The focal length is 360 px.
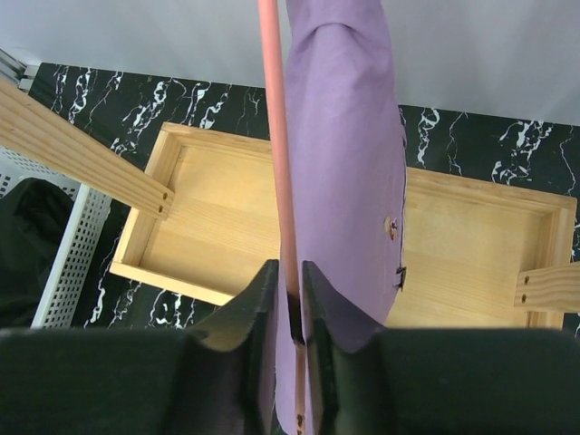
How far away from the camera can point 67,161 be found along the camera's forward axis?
0.353m

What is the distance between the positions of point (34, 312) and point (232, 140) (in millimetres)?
356

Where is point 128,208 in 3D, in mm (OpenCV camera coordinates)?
(-268, -20, 573)

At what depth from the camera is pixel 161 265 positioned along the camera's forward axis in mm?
536

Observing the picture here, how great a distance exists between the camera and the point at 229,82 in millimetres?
600

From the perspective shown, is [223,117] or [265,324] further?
[223,117]

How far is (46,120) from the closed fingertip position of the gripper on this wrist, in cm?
30.4

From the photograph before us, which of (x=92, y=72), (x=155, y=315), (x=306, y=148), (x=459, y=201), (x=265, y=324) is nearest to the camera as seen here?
(x=265, y=324)

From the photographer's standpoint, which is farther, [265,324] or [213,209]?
[213,209]

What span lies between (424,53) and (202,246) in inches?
15.63

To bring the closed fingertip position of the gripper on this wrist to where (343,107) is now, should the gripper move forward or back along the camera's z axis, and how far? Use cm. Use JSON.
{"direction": "forward", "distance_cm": 2.2}

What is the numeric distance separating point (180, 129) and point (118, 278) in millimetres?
251

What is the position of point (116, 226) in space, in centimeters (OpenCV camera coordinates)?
(-28.6, 0.8, 57.0)

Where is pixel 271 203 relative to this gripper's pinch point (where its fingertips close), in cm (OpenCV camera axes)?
(-3.1, -4.6, 38.4)

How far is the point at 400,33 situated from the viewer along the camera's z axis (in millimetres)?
410

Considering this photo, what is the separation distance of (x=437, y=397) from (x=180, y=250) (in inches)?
21.26

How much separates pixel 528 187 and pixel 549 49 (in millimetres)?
181

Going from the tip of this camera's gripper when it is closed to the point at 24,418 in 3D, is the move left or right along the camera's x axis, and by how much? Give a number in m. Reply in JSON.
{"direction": "left", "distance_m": 0.021}

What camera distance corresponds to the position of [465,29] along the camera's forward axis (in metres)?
0.382

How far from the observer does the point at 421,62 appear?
0.448m

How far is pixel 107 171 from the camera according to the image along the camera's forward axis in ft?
1.343

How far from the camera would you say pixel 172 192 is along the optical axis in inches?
21.71

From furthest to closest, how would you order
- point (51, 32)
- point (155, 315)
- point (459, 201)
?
1. point (51, 32)
2. point (155, 315)
3. point (459, 201)

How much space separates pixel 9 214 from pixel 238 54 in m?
0.390

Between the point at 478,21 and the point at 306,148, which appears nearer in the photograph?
the point at 306,148

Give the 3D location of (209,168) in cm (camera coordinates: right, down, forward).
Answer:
(-13.3, -8.4, 56.3)

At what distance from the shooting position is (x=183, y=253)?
0.535 meters
